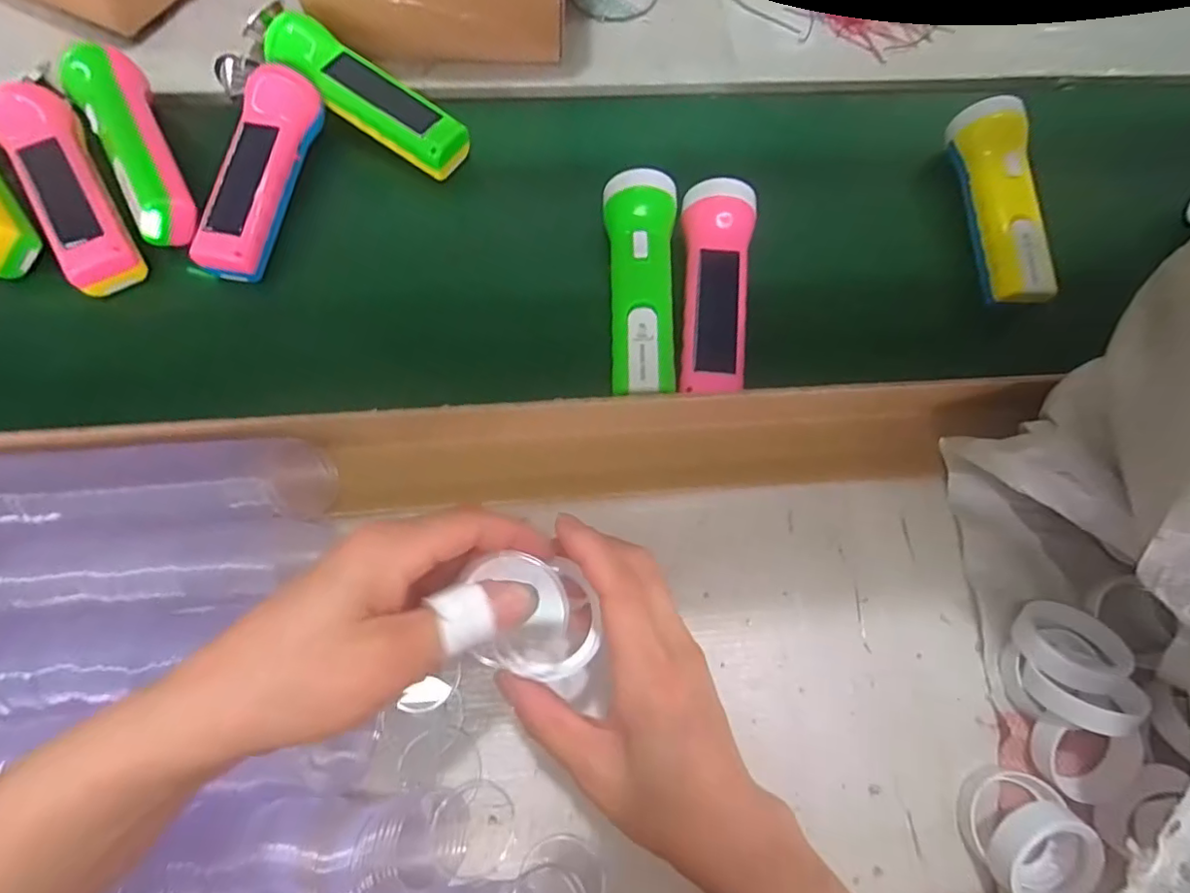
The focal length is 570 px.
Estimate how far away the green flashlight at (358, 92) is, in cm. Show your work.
Endpoints: (253, 16), (462, 163)
Actual size ≈ 19.5 cm
Size in pixels = √((462 - 253)² + (163 - 16)²) = 256 px
Distance = focal length × actual size / size in pixels = 570 × 19.5 / 256 = 43.4 cm
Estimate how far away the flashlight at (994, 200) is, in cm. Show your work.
Endpoints: (982, 99), (1018, 303)
Actual size ≈ 15.4 cm
Size in pixels = √((1018 - 982)² + (303 - 99)²) = 207 px
Distance = focal length × actual size / size in pixels = 570 × 15.4 / 207 = 42.4 cm
